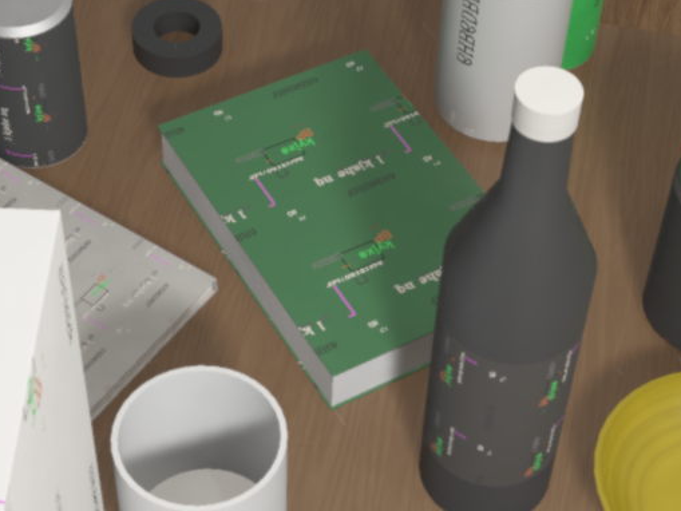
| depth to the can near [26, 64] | 103.2 centimetres |
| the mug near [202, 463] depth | 95.2 centimetres |
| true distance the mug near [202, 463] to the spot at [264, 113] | 25.7 centimetres |
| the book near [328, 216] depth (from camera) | 104.2 centimetres |
